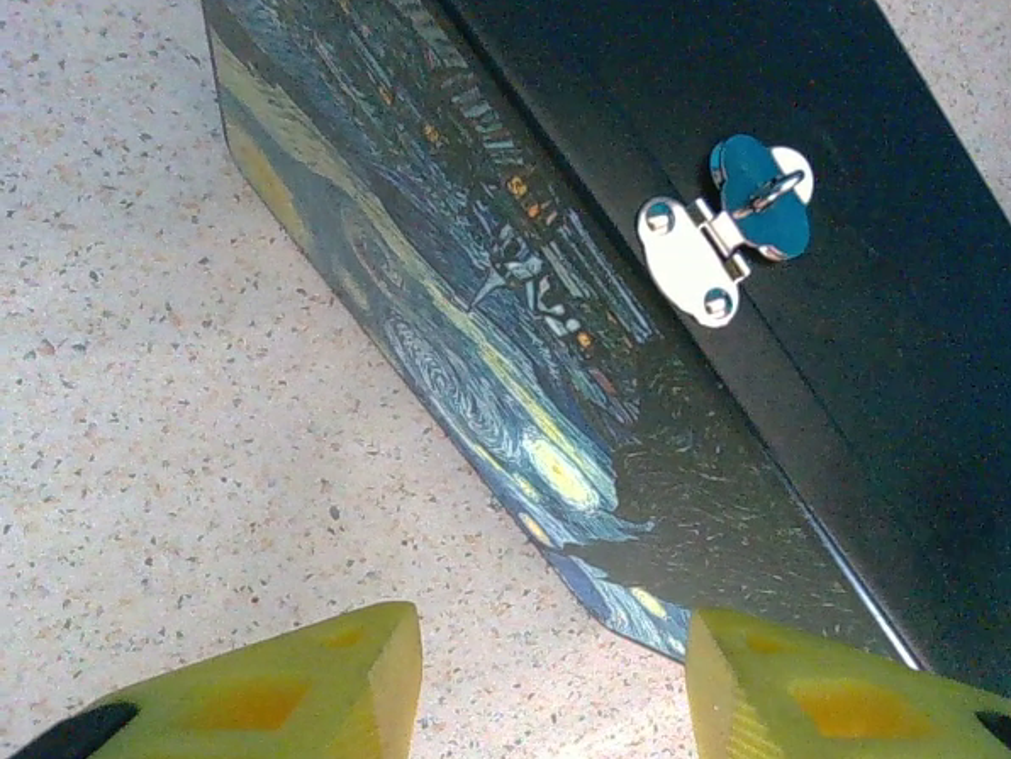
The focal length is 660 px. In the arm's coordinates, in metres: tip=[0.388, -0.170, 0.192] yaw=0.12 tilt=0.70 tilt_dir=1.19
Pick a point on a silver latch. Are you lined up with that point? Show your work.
Silver latch: at (721, 238)
Spot straight below the gripper: (385, 539)
Gap right in the picture ≈ 0.027 m
Gap up in the picture ≈ 0.061 m
Picture right, in the arm's axes = (cos(yaw), sin(yaw)) = (cos(0.12), sin(0.12)) = (0.993, 0.120)
Picture up, in the arm's axes = (-sin(yaw), cos(yaw)) = (-0.120, 0.993)
Move = gap right * picture right + gap up * picture up = 0.027 * (0.993, 0.120) + 0.061 * (-0.120, 0.993) = (0.019, 0.064) m
Goal = tip + move = (0.388, -0.170) + (0.019, 0.064) = (0.407, -0.106) m
Length of the move = sqrt(0.019^2 + 0.064^2) = 0.067 m
Lined up (within 0.02 m)? 0.067 >= 0.02, so no
